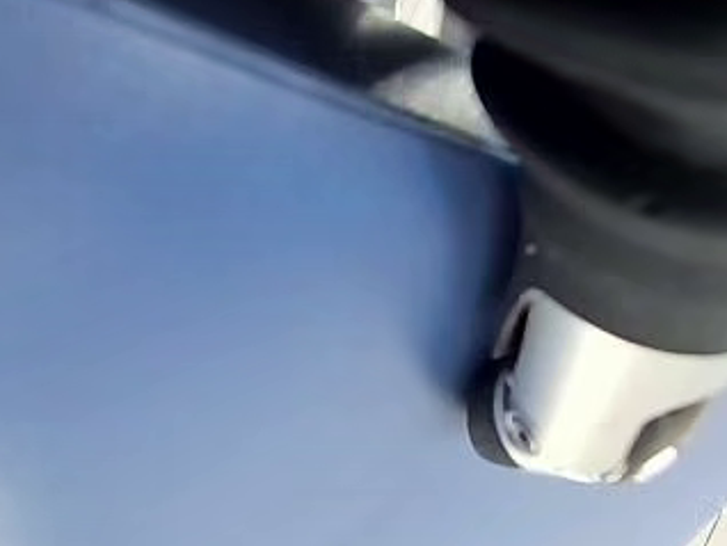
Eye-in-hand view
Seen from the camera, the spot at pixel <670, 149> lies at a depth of 0.08 metres.
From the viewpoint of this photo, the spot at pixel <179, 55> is 0.08 metres away.
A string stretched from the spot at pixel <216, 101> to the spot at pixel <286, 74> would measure 0.01 metres.
